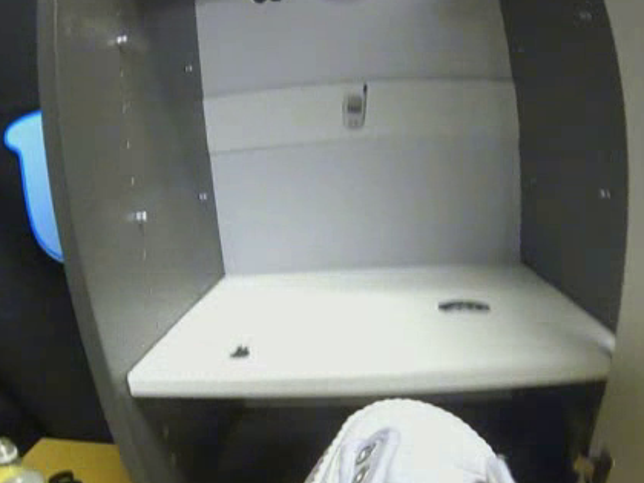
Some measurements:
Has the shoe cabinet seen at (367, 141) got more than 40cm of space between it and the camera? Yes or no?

Yes

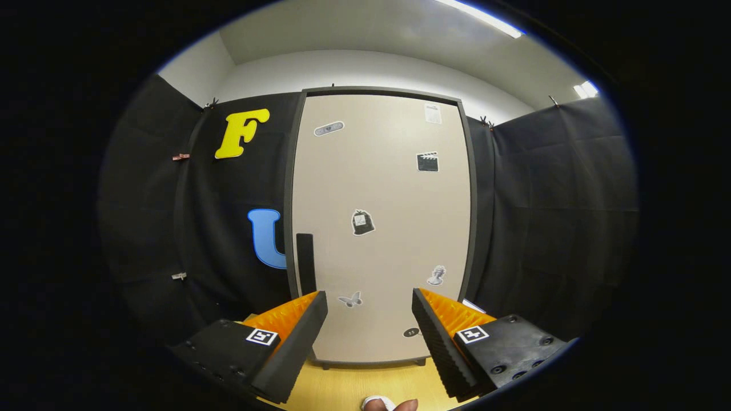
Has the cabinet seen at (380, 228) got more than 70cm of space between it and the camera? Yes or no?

No

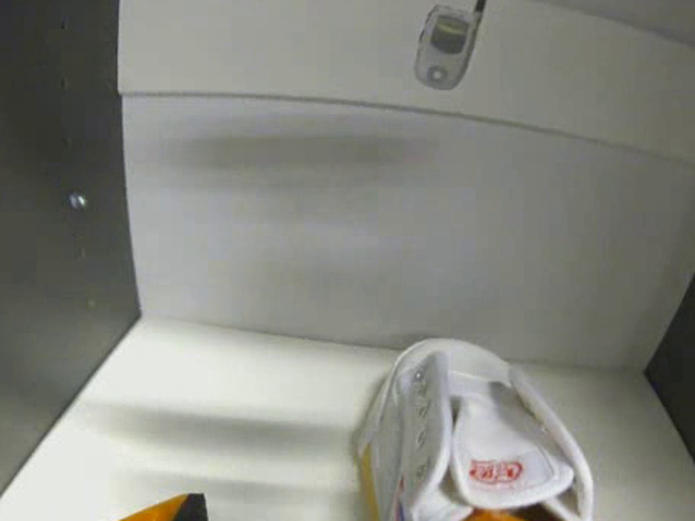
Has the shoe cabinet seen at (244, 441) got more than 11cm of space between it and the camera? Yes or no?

Yes

